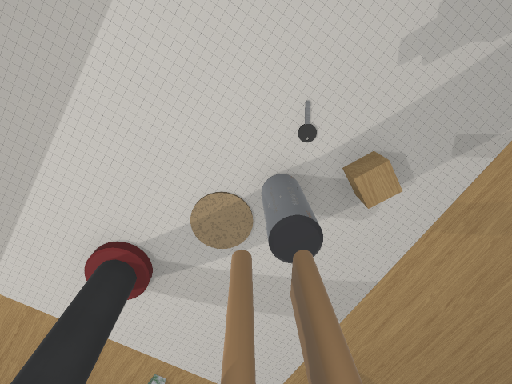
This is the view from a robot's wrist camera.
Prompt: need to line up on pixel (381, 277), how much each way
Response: Right: 19.7cm, down: 21.2cm

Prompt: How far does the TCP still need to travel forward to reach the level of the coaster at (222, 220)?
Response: About 29.0cm

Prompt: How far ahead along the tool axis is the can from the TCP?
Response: About 16.1cm

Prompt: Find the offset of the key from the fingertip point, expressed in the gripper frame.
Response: Right: 6.7cm, up: 1.8cm, forward: 28.7cm

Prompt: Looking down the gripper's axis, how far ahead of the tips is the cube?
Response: About 24.8cm

